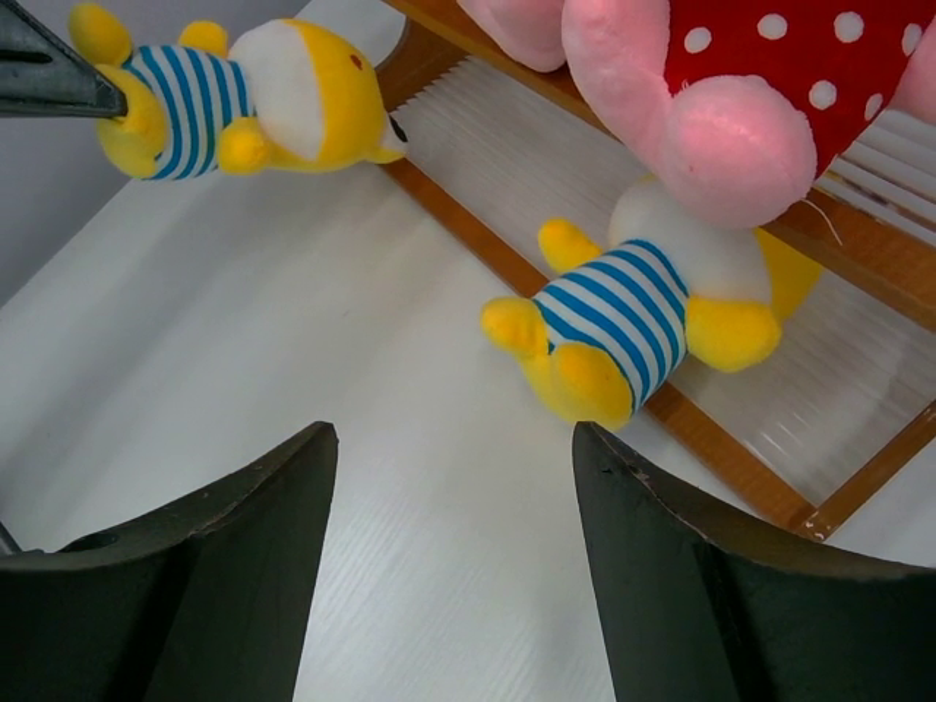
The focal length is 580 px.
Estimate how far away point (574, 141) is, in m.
0.451
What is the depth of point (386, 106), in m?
0.525
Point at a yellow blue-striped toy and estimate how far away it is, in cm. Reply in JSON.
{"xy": [290, 101], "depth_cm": 35.0}
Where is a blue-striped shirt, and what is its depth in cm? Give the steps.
Pixel: (619, 303)
Endpoints: (573, 271), (676, 366)
Apparent size = √((676 - 573)² + (366 - 271)²) = 140 px
Real size ≈ 6.9 cm
Depth = focal length · real size / apparent size = 580 · 6.9 / 140 = 28.6 cm
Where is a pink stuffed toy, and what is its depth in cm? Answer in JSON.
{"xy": [736, 95], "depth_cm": 14.3}
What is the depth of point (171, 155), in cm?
32.5
